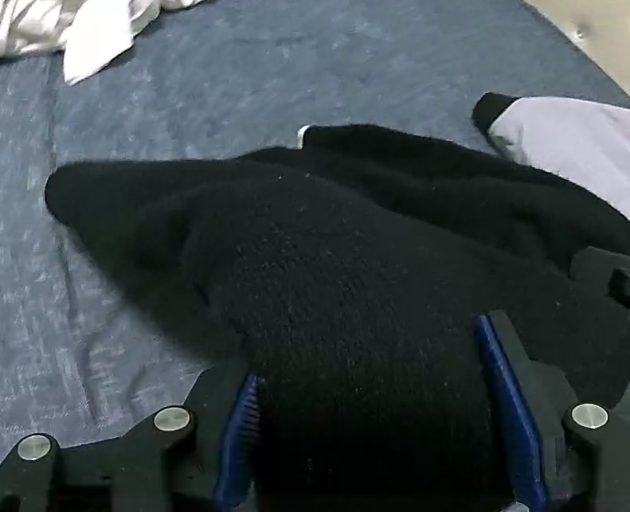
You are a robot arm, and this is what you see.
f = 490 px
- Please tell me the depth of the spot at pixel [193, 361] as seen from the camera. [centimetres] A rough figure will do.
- Its depth is about 30 cm.
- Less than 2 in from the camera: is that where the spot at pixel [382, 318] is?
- No
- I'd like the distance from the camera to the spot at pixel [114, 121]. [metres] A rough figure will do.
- Somewhere near 0.39 m.
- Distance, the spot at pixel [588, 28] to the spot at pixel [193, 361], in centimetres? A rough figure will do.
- roughly 86 cm
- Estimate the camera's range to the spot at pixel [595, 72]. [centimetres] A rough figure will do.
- The depth is 73 cm.
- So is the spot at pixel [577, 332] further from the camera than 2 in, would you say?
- Yes
